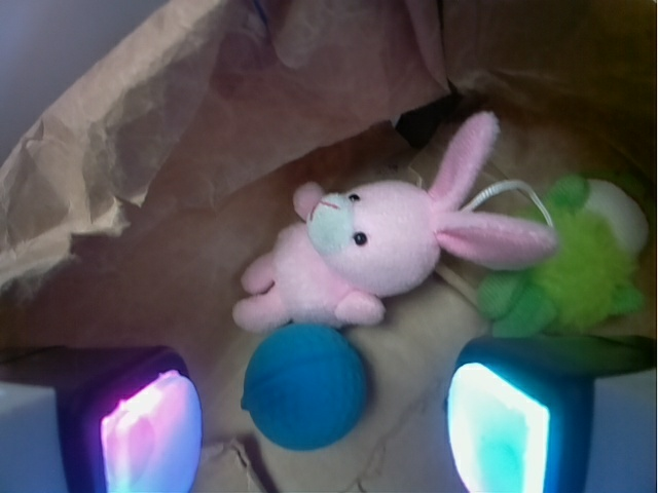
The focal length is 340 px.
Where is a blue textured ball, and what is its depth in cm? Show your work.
Position in the image: (305, 386)
Edges: (261, 342), (349, 430)
Size in the image = √((349 - 261)² + (430 - 342)²) = 124 px
True size ≈ 3.9 cm
Distance from the camera = focal length · true size / size in the image = 340 · 3.9 / 124 = 10.7 cm
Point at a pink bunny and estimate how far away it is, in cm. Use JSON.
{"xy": [360, 253], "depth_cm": 10.0}
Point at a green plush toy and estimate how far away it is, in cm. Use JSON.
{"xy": [576, 271], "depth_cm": 9.8}
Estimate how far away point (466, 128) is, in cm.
8.8
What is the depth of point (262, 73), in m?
0.080
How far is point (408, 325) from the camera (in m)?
0.129
